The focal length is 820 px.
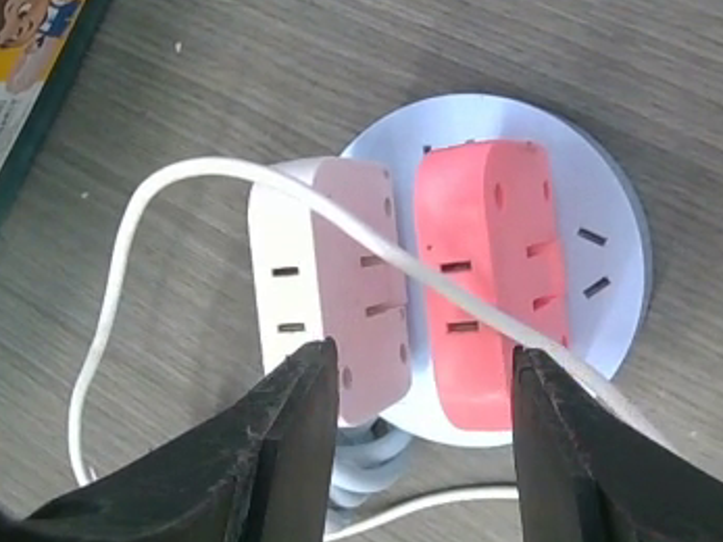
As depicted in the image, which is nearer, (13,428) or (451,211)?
(451,211)

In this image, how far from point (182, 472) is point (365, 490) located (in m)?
0.189

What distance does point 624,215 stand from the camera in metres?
0.207

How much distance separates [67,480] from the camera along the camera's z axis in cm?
35.8

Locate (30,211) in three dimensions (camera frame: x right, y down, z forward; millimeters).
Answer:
(-134, -24, 344)

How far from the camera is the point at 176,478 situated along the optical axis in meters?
0.084

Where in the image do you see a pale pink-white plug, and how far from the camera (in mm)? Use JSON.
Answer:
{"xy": [344, 284], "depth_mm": 189}

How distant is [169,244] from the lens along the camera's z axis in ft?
1.030

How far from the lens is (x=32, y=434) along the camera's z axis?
1.194 feet

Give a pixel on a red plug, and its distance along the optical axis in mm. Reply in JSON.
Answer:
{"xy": [484, 276], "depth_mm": 167}

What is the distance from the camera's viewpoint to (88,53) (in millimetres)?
318

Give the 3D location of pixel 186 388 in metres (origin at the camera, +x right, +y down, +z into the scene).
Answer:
(-0.066, 0.045, 0.321)

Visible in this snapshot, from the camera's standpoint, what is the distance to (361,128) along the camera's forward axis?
0.888 feet

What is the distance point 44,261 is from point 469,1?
8.06 inches

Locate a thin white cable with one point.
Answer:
[219,167]

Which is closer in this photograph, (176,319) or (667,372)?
(667,372)

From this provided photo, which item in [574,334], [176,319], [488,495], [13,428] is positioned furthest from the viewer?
[13,428]

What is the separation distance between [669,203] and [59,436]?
26.7 centimetres

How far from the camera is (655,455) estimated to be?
8.9 cm

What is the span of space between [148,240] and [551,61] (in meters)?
0.166
